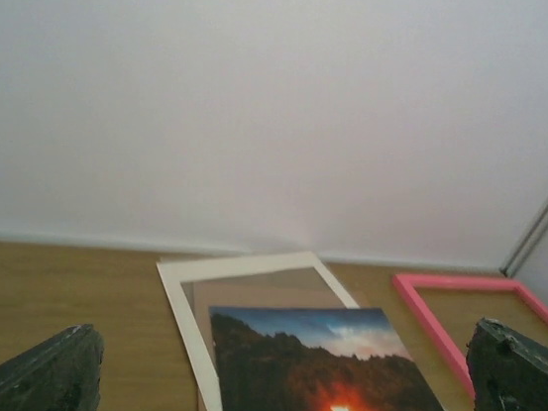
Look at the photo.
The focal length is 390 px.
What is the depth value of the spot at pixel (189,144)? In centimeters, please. around 59.2 cm
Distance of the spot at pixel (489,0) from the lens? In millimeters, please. around 572 mm
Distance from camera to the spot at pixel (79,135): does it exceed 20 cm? yep
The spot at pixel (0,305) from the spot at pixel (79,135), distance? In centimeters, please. around 24.3 cm
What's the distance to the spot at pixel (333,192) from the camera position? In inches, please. around 27.6 in
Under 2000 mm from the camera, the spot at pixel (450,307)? yep
